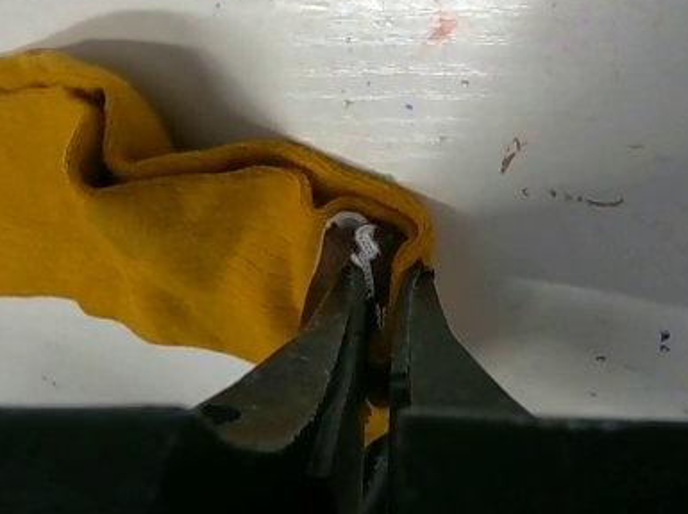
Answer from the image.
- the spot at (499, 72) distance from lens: 11.7 centimetres
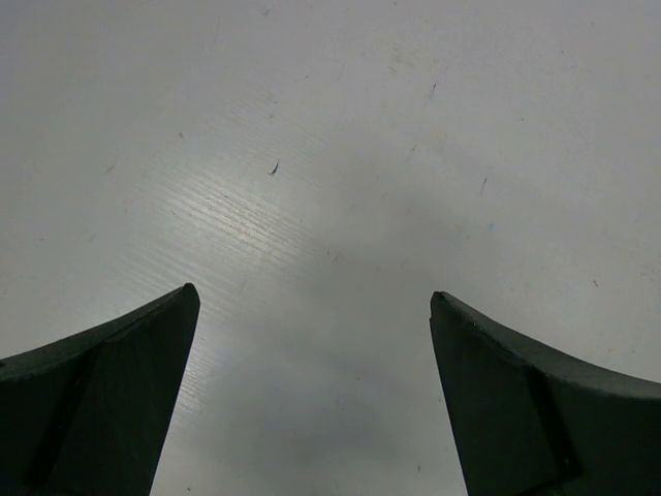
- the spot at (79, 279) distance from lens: 26.5 centimetres
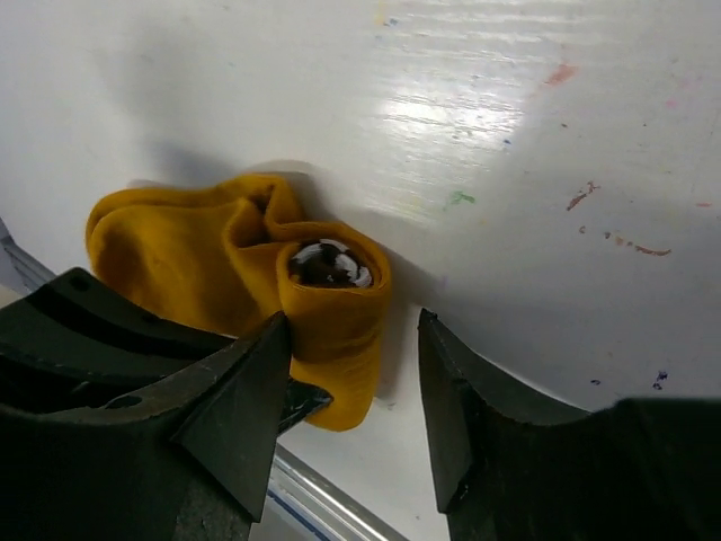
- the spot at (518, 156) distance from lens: 10.6 centimetres
